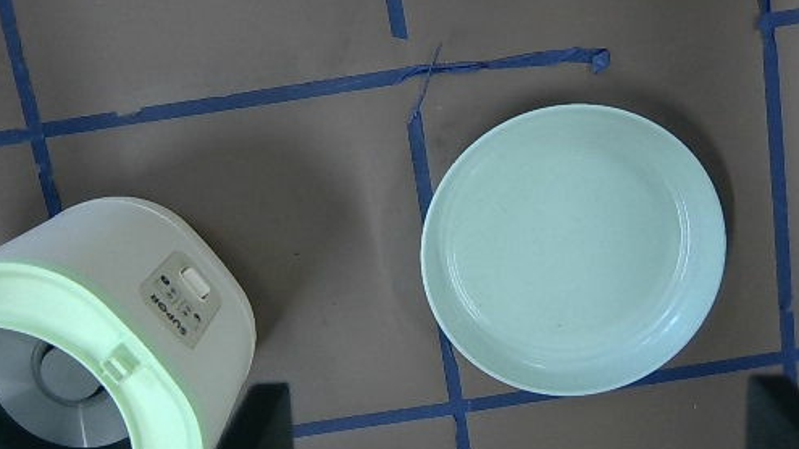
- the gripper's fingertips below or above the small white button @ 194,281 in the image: below
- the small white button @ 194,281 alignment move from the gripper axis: left by 16.3 centimetres and down by 5.5 centimetres
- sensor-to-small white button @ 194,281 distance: 42.3 centimetres
